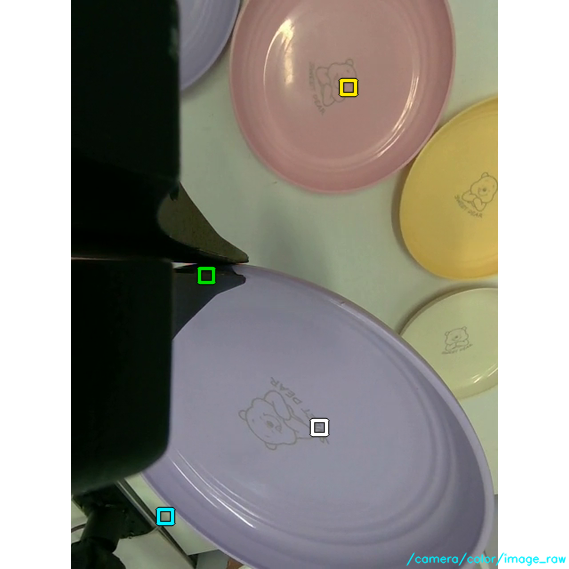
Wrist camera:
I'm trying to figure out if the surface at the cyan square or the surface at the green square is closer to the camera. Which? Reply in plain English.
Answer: Looking at the surface at the cyan square and the surface at the green square, the camera sits closer to the surface at the green square.
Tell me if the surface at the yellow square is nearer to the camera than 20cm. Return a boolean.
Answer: False
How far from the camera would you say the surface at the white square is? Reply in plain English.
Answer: In camera coordinates, the surface at the white square has a depth of 17.4cm.
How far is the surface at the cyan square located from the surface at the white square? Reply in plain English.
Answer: The surface at the cyan square and the surface at the white square sit about 67.1cm from each other.
